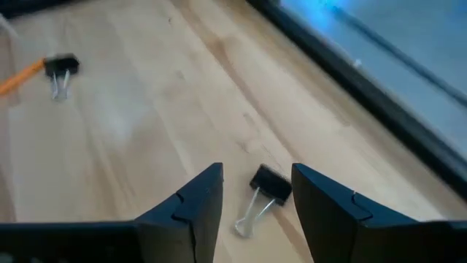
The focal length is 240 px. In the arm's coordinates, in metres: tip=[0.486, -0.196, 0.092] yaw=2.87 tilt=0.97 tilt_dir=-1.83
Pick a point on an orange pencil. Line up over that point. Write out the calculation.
Orange pencil: pixel (22, 77)
Going straight down, the gripper lands at: (253, 225)
Error right in the image: about -0.262 m
Error up in the image: about 0.162 m
Image right, in the arm's axes = (cos(yaw), sin(yaw)) = (cos(2.87), sin(2.87)) = (-0.963, 0.268)
Image up, in the arm's axes = (-sin(yaw), cos(yaw)) = (-0.268, -0.963)
Move = error right * image right + error up * image up = -0.262 * (-0.963, 0.268) + 0.162 * (-0.268, -0.963) = (0.209, -0.226) m
Target = tip + move = (0.486, -0.196) + (0.209, -0.226) = (0.695, -0.422) m
Distance to move = sqrt(0.209^2 + (-0.226)^2) = 0.308 m
Lined up already (within 0.02 m)? 0.308 >= 0.02, so no
